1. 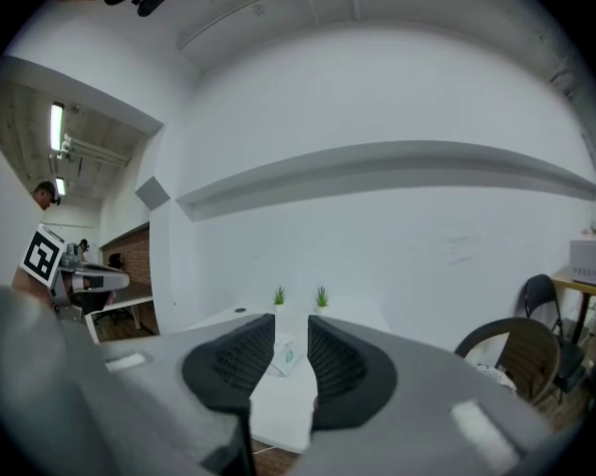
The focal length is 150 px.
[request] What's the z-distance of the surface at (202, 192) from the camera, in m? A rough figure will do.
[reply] 0.89m
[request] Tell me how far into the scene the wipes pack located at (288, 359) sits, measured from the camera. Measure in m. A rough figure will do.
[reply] 0.34m
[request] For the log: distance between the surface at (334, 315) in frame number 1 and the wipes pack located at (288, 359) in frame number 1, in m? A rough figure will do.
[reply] 0.37m
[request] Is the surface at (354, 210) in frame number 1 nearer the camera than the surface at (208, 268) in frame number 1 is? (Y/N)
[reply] Y
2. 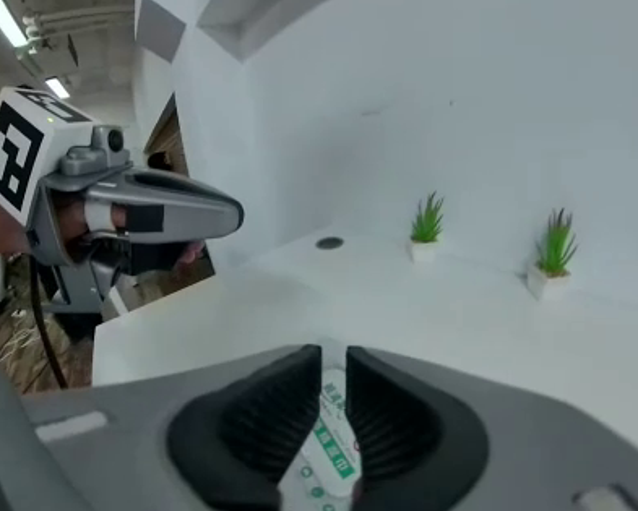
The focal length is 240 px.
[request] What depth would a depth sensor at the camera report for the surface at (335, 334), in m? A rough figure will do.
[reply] 0.33m
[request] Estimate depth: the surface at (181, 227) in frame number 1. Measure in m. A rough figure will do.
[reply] 0.95m
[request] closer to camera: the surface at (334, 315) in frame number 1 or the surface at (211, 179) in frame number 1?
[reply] The surface at (334, 315) in frame number 1
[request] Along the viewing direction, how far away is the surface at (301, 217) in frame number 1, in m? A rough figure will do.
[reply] 0.79m
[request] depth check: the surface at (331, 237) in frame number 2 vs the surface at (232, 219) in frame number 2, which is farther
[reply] The surface at (331, 237) in frame number 2
